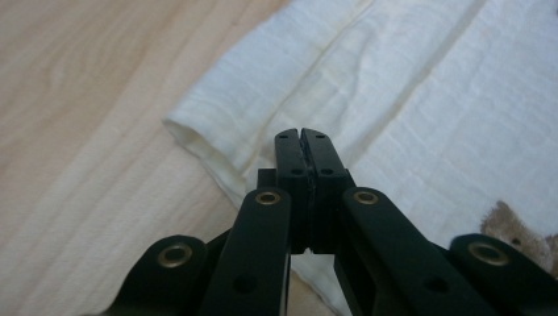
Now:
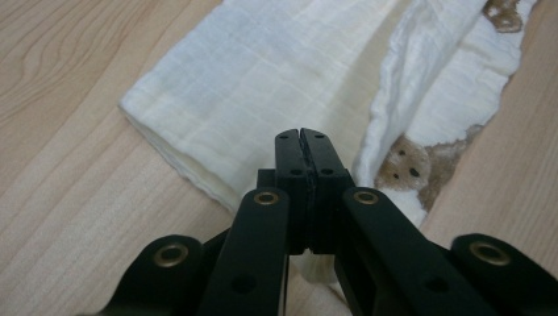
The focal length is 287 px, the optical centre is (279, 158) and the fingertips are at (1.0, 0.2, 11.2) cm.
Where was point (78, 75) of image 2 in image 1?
[102, 87]
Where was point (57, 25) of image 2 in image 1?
[81, 36]
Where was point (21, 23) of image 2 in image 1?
[48, 34]
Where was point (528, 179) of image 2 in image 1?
out of view
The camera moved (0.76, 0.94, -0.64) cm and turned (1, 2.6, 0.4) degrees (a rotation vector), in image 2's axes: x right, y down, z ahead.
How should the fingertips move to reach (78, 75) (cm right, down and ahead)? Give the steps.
Match in image 1: (102, 87)
Lens distortion: small
Corrected for the turn = (102, 87) rotated by (-1, -2.6, -0.4) degrees = (84, 92)
Shift in y = 92 - 75 = 17 px
Pixels from centre = 92 - 158 = -66 px
Depth = (focal length * move down - pixels from centre * move ahead) / shift = (287 * 0.94 - (-66) * (-0.64)) / 17 = (269.78 - 42.24) / 17 = 227.54 / 17 = 13.4 cm
Right of the camera = (x - centre x) * depth / focal length = (78 - 279) * 13.4 / 287 = -9.4 cm
Down from the camera = (y - centre y) * depth / focal length = (75 - 158) * 13.4 / 287 = -3.9 cm
Offset = (right, down, depth) - fingertips = (-9.4, -3.9, 13.4) - (1.0, 0.2, 11.2) = (-10.4, -4.1, 2.2) cm
Would the fingertips close on that exact spot? no
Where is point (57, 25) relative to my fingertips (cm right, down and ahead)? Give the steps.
Match in image 1: (81, 36)
Lens distortion: small
Corrected for the turn = (81, 36) rotated by (-1, -2.6, -0.4) degrees = (62, 39)
Shift in y = 39 - 25 = 14 px
Pixels from centre = 39 - 158 = -119 px
Depth = (focal length * move down - pixels from centre * move ahead) / shift = (287 * 0.94 - (-119) * (-0.64)) / 14 = (269.78 - 76.16) / 14 = 193.62 / 14 = 13.8 cm
Right of the camera ≈ -10.8 cm
Down from the camera ≈ -6.5 cm
Offset = (right, down, depth) - fingertips = (-10.8, -6.5, 13.8) - (1.0, 0.2, 11.2) = (-11.8, -6.7, 2.6) cm
Would the fingertips close on that exact spot? no
